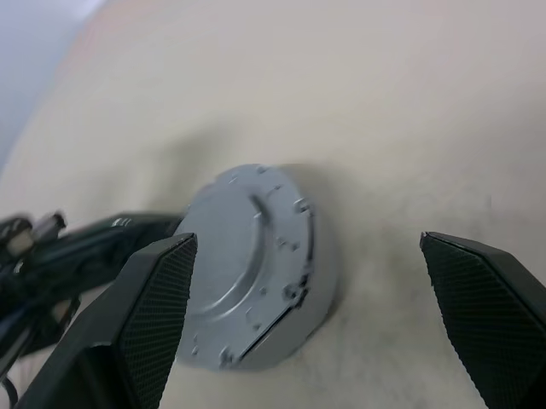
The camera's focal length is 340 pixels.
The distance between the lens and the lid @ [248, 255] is 127 mm.
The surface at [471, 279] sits 77 mm from the camera.
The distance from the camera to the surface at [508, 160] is 127 mm.
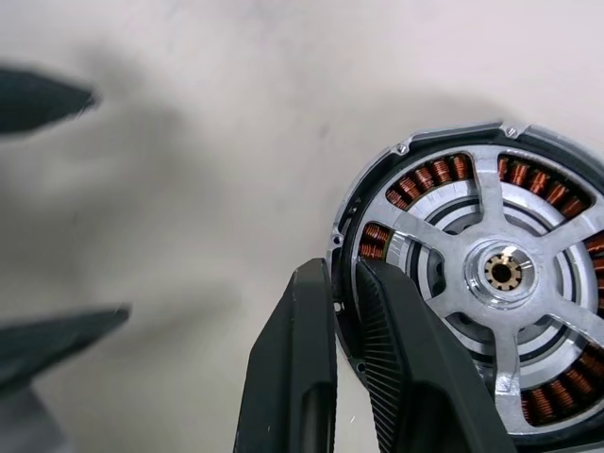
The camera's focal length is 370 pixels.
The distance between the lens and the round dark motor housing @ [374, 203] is 102 mm.
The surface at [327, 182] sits 135 mm from the camera.
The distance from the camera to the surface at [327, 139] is 139 mm.
